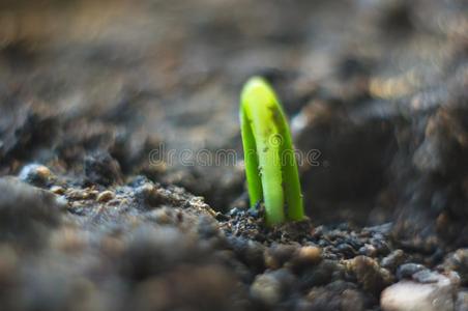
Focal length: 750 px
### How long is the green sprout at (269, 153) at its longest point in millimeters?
19 millimeters.

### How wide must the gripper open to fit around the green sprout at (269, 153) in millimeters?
7 millimeters.

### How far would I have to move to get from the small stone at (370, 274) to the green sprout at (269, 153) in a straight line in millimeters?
20 millimeters.

